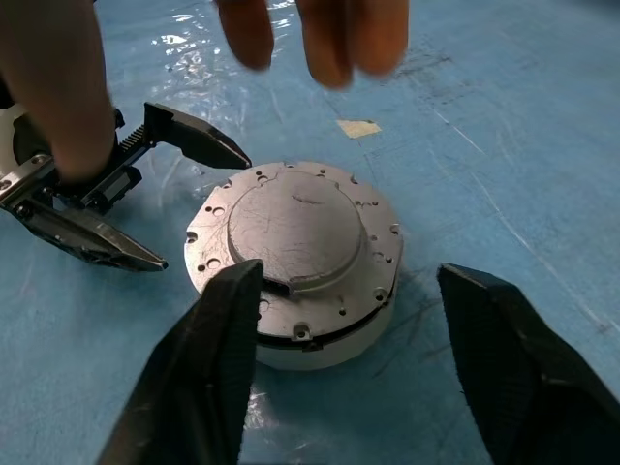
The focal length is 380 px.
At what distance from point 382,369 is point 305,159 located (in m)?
0.15

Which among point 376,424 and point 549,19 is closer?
point 376,424

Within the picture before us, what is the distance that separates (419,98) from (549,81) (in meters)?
0.10

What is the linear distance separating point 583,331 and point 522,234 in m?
0.06

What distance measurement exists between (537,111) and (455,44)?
0.11 metres

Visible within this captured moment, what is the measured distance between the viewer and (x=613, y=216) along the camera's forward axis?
203 millimetres

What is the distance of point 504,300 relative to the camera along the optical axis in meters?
0.07

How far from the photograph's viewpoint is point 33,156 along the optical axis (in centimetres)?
19.4

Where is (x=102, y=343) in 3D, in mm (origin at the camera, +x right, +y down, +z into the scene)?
(-99, 53, 185)

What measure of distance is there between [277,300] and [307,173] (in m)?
0.06

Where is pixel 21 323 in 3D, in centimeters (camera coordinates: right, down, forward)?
(-14.8, 4.6, 19.8)

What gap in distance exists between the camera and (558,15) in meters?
0.34

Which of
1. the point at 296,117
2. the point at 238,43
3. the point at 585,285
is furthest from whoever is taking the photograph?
the point at 296,117

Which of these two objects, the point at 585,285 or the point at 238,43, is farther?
the point at 585,285

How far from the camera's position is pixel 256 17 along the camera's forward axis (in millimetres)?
117

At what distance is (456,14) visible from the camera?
371 millimetres

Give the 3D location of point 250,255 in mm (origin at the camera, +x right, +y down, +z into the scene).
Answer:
(-21, 8, 148)

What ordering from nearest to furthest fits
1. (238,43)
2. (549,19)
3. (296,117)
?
(238,43), (296,117), (549,19)

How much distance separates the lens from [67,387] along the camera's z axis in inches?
6.77

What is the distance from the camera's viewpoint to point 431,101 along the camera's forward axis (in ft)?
0.94

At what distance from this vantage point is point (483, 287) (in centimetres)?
7.9

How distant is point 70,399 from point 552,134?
31.0 centimetres

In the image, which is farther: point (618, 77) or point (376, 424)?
point (618, 77)
